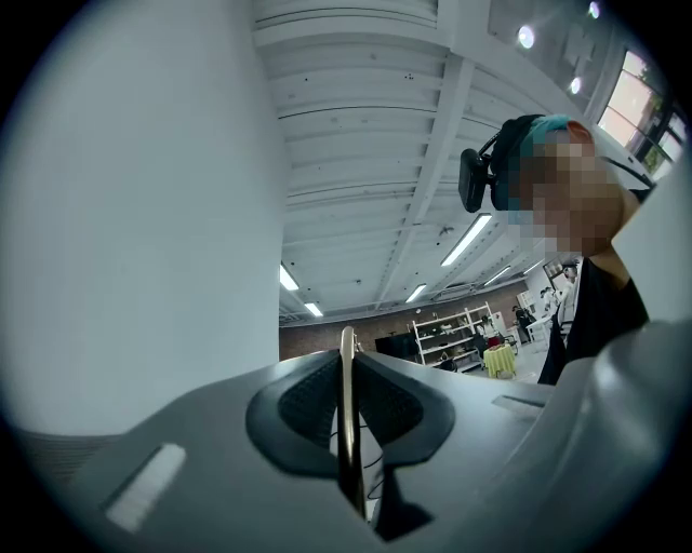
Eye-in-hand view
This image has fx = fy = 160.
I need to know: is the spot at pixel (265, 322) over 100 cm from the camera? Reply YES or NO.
NO
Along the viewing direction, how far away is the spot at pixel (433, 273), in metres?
3.969
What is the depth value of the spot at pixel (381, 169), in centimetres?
141.0
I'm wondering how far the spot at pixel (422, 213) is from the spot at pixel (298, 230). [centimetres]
153.4
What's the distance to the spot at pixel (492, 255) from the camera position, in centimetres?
353.3
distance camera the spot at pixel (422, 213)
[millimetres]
1724
